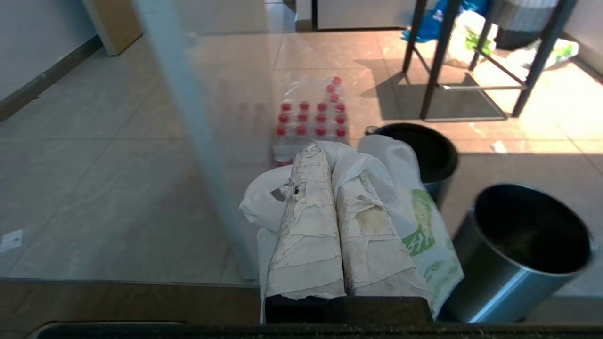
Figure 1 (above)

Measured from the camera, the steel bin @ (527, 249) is sixty-five centimetres away.
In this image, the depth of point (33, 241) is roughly ninety-two centimetres.
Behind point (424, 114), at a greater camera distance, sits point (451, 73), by thirty-one centimetres.
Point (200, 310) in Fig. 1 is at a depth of seventy-six centimetres.
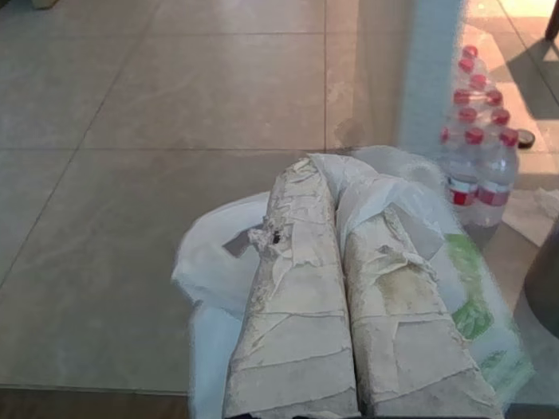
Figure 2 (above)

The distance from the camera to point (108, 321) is ninety-two centimetres.
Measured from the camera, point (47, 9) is one hundred ninety centimetres away.
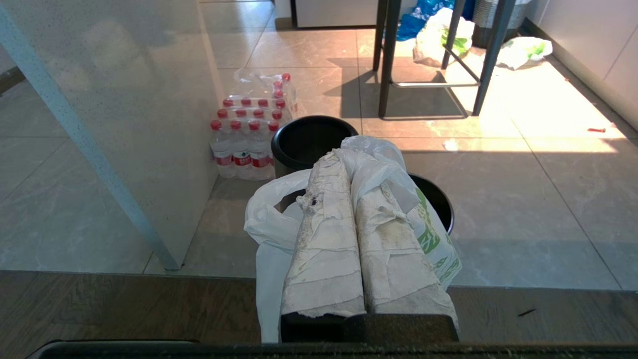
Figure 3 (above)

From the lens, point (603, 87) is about one hundred forty-three centimetres away.
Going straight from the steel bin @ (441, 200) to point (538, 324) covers forty-one centimetres.
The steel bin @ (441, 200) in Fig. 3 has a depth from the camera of sixty-five centimetres.
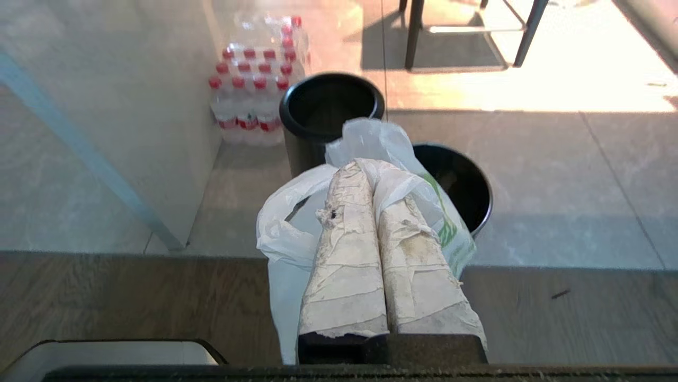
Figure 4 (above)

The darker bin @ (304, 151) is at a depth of sixty-six centimetres.
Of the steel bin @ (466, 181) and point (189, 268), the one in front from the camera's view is the steel bin @ (466, 181).
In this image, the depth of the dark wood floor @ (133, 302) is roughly seventy-eight centimetres.
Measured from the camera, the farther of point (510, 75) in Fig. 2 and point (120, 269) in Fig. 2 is point (510, 75) in Fig. 2.
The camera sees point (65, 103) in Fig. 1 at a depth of one hundred fifty-two centimetres.
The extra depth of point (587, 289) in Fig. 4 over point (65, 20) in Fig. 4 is twenty-six centimetres.
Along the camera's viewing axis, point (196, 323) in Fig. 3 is seventy-seven centimetres out.
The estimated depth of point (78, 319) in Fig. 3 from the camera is seventy-nine centimetres.
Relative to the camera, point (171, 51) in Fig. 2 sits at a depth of one hundred sixty-four centimetres.
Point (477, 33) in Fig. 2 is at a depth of one hundred sixty-three centimetres.
